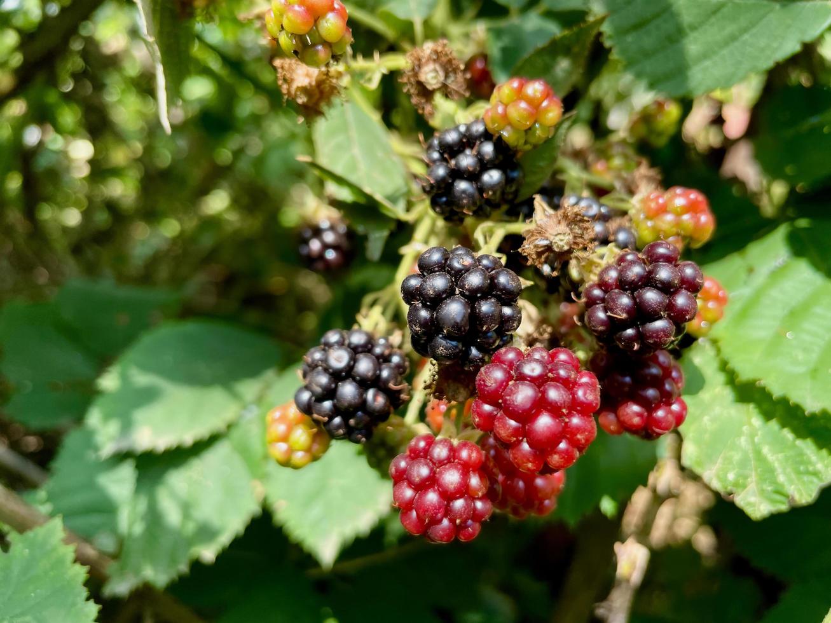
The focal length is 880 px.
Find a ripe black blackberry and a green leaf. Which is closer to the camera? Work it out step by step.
Ripe black blackberry: at (461, 306), depth ≈ 12.7 cm
Green leaf: at (179, 385), depth ≈ 20.4 cm
Comparison: 12.7 < 20.4
Answer: ripe black blackberry
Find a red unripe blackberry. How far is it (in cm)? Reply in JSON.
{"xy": [536, 406], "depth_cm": 12.6}
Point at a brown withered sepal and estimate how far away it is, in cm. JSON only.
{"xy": [433, 75], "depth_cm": 16.0}
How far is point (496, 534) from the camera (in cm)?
25.3
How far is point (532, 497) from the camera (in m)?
0.14
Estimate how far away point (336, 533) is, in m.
0.17
